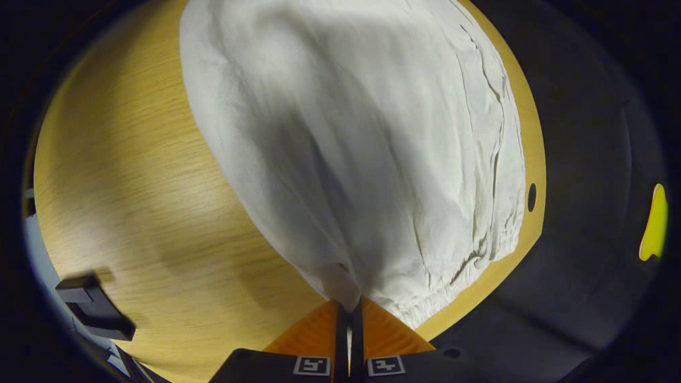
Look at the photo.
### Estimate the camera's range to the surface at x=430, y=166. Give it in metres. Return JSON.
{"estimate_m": 0.150}

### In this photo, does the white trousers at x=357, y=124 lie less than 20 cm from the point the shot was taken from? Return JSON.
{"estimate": true}

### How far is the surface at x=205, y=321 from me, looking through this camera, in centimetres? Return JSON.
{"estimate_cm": 9.7}

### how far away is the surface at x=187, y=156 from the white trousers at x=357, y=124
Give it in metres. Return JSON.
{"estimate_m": 0.101}

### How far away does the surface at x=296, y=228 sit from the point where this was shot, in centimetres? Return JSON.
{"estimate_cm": 11.2}

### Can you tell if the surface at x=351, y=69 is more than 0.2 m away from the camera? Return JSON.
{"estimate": false}

